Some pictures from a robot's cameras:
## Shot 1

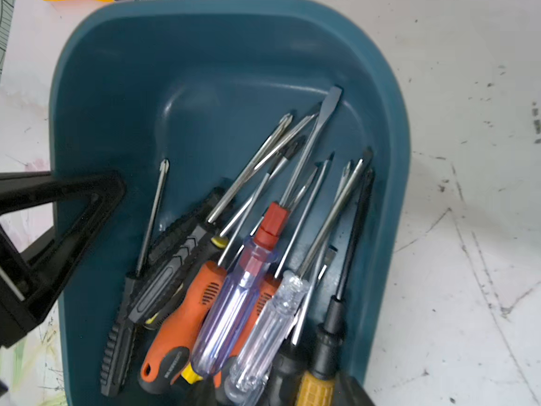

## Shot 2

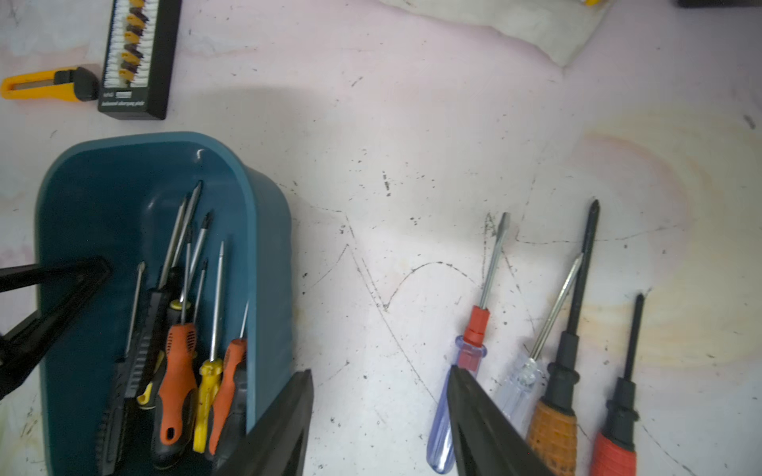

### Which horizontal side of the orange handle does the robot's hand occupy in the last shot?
Left

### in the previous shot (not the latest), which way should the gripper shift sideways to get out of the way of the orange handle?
Right

